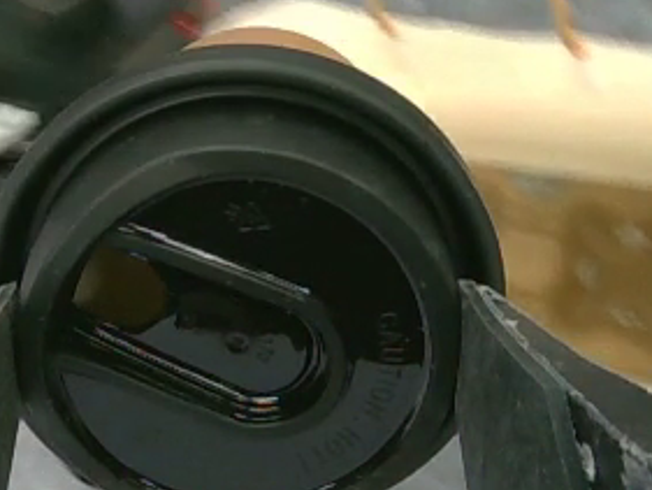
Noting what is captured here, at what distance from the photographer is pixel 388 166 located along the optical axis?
14.2 cm

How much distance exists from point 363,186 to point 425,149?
16mm

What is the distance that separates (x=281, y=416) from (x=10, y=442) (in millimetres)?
44

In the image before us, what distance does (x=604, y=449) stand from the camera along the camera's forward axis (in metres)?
0.087

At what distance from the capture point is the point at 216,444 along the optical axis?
0.152 m

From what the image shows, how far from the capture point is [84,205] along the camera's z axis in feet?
0.435

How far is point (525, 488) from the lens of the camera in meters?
0.108

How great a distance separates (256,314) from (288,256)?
0.038 ft

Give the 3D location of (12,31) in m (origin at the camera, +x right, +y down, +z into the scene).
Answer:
(-0.090, -0.061, 0.251)

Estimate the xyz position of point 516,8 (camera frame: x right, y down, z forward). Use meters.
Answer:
(0.127, -0.159, 0.614)

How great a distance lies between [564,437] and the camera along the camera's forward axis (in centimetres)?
9.5

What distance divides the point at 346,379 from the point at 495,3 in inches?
20.45

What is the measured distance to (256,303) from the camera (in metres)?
0.144

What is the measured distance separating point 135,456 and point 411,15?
539mm

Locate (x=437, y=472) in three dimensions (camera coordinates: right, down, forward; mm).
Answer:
(70, 144, 597)

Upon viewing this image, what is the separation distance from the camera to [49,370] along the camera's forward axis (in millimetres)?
142

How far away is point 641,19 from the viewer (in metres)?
0.579
